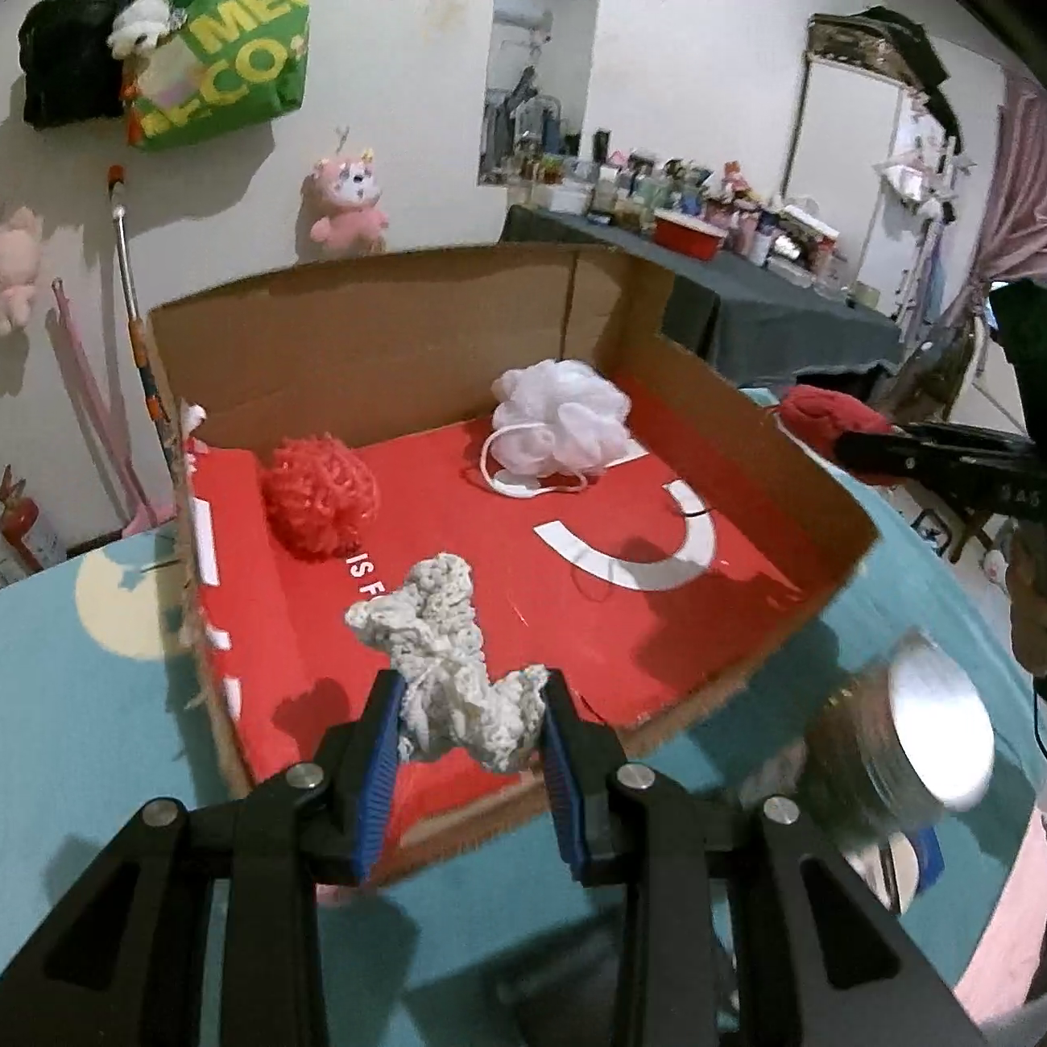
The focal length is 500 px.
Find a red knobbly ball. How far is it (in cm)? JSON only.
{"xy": [318, 504], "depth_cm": 23.9}
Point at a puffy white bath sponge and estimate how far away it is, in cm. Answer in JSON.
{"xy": [560, 423], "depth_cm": 29.7}
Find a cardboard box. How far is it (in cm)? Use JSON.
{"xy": [387, 337], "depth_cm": 28.5}
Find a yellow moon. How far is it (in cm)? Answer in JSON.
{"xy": [117, 600], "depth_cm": 24.1}
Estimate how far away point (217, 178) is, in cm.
67.5
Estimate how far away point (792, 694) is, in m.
0.23
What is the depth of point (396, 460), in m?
0.33
